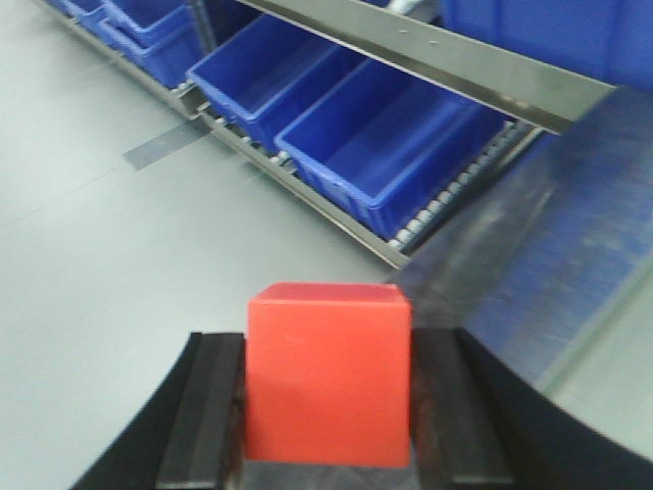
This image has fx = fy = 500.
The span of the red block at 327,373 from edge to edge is 0.034 m.
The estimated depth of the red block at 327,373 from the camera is 0.106 m.
